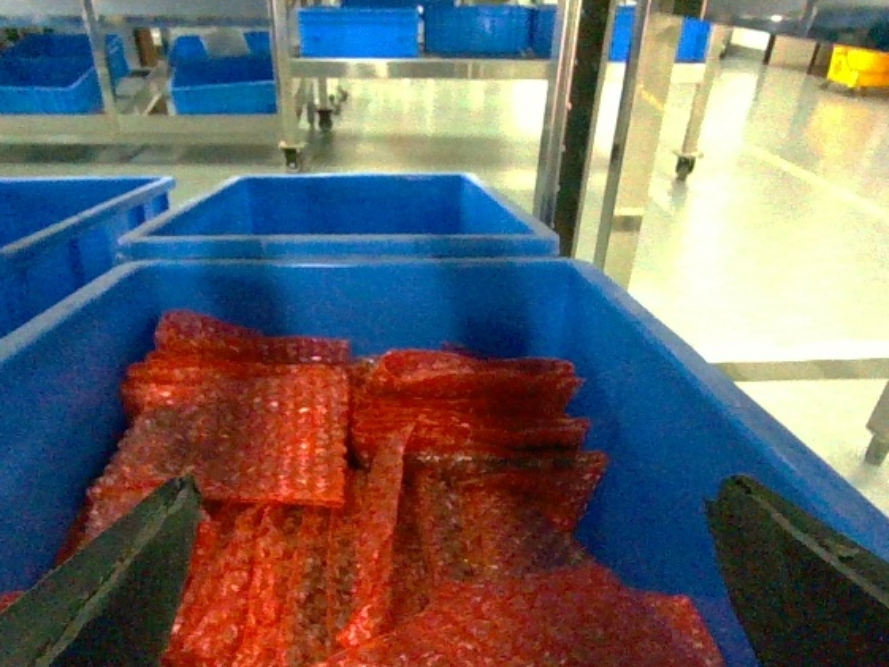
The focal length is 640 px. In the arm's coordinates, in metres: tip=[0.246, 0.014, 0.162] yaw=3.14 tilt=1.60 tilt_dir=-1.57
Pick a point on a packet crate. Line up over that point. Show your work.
Packet crate: at (34, 385)
Where the gripper would land: below the image
Error right in the image ≈ -0.194 m
Error up in the image ≈ 0.192 m
Image right, in the arm's axes = (cos(yaw), sin(yaw)) = (cos(3.14), sin(3.14)) = (-1.000, 0.002)
Image up, in the arm's axes = (-sin(yaw), cos(yaw)) = (-0.002, -1.000)
Move = error right × image right + error up × image up = -0.194 × (-1.000, 0.002) + 0.192 × (-0.002, -1.000) = (0.194, -0.192) m
Goal = tip + move = (0.246, 0.014) + (0.194, -0.192) = (0.440, -0.178) m
Length of the move = √(0.194² + (-0.192)²) = 0.273 m
Lined up before the move (within 0.02 m)? 0.273 ≥ 0.02, so no
